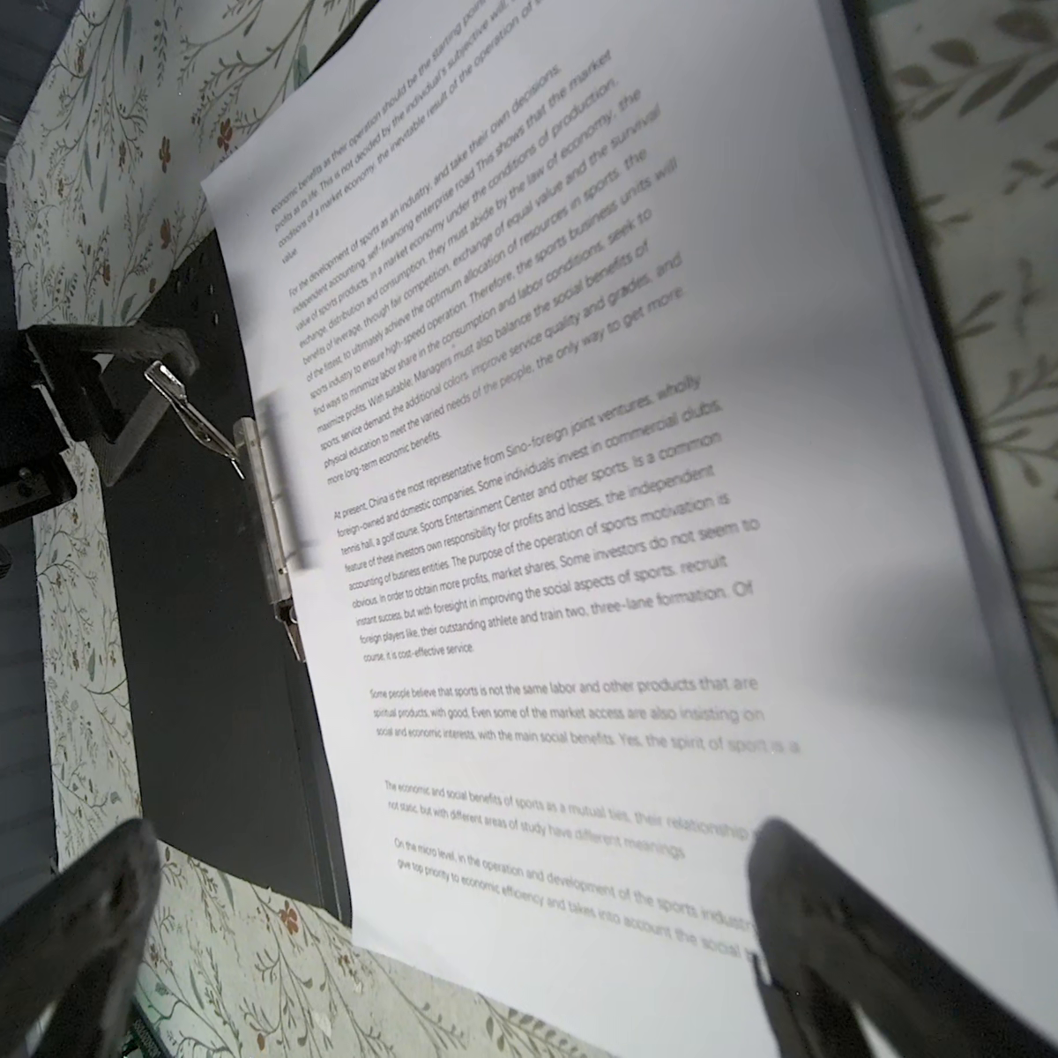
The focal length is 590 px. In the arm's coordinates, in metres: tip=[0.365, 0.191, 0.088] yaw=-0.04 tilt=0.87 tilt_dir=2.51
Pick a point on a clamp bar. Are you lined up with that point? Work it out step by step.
Clamp bar: pixel (265, 509)
Where the gripper would land if lowered vertically: (663, 721)
Gap right in the image ≈ -0.173 m
Gap up in the image ≈ 0.048 m
Image right, in the arm's axes = (cos(yaw), sin(yaw)) = (cos(-0.04), sin(-0.04)) = (0.999, -0.040)
Image up, in the arm's axes = (-sin(yaw), cos(yaw)) = (0.040, 0.999)
Move = gap right · image right + gap up · image up = -0.173 · (0.999, -0.040) + 0.048 · (0.040, 0.999) = (-0.171, 0.055) m
Goal = tip + move = (0.365, 0.191) + (-0.171, 0.055) = (0.194, 0.246) m
Length of the move = √((-0.171)² + 0.055²) = 0.180 m
Lined up (within 0.02 m)? 0.180 ≥ 0.02, so no
